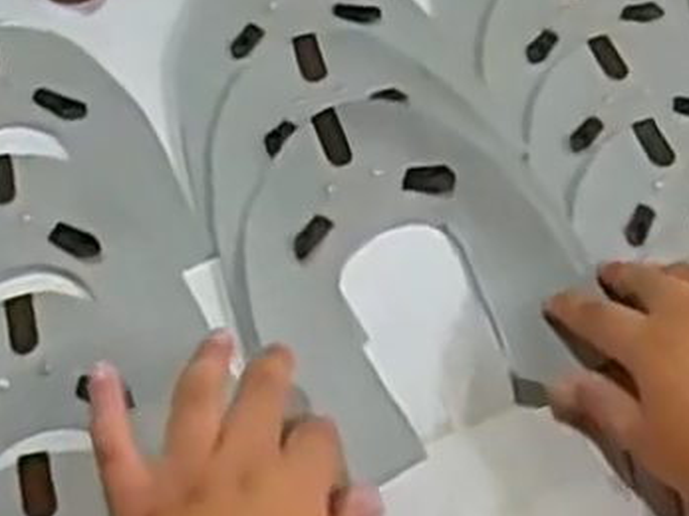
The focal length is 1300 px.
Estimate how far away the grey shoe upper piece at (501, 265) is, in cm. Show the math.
Edges: (315, 115), (539, 405)
Real size ≈ 16.1 cm
Size in the image = √((539 − 315)² + (405 − 115)²) = 366 px
Distance = focal length × real size ÷ size in the image = 1300 × 16.1 ÷ 366 = 57.2 cm
